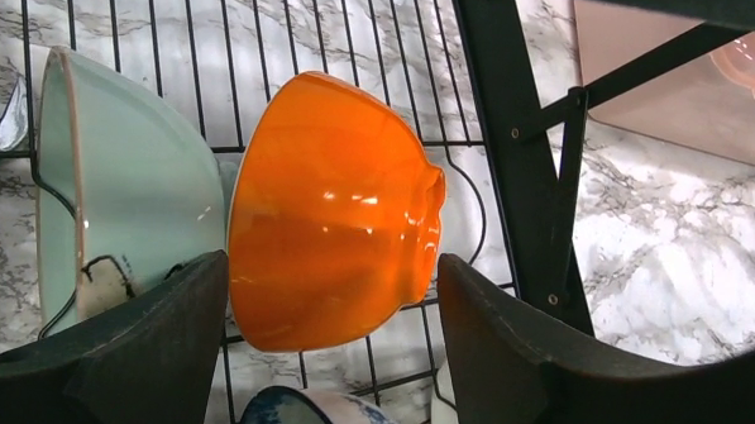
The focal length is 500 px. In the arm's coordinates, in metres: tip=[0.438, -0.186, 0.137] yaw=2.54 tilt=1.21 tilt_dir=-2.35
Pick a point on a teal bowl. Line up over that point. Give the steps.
Teal bowl: at (127, 165)
Spot straight below the gripper: (311, 273)
Gap right in the picture ~ -0.060 m
Gap up in the picture ~ 0.022 m
Picture right, in the arm's axes = (cos(yaw), sin(yaw)) = (cos(2.54), sin(2.54)) = (-0.824, 0.566)
Picture up, in the arm's axes = (-sin(yaw), cos(yaw)) = (-0.566, -0.824)
Move = gap right * picture right + gap up * picture up = -0.060 * (-0.824, 0.566) + 0.022 * (-0.566, -0.824) = (0.037, -0.052) m
Target = tip + move = (0.438, -0.186) + (0.037, -0.052) = (0.475, -0.238) m
Distance to move = sqrt(0.037**2 + (-0.052)**2) = 0.064 m
Lined up to begin with (within 0.02 m)? 0.064 >= 0.02, so no
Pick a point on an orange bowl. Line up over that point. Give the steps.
Orange bowl: at (334, 230)
Spot straight below the gripper: (311, 273)
Gap right in the picture ~ 0.005 m
Gap up in the picture ~ 0.013 m
Picture right, in the arm's axes = (cos(yaw), sin(yaw)) = (cos(2.54), sin(2.54)) = (-0.824, 0.566)
Picture up, in the arm's axes = (-sin(yaw), cos(yaw)) = (-0.566, -0.824)
Move = gap right * picture right + gap up * picture up = 0.005 * (-0.824, 0.566) + 0.013 * (-0.566, -0.824) = (-0.011, -0.008) m
Target = tip + move = (0.438, -0.186) + (-0.011, -0.008) = (0.427, -0.194) m
Distance to move = sqrt((-0.011)**2 + (-0.008)**2) = 0.014 m
Lined up to begin with (within 0.02 m)? 0.014 < 0.02, so yes
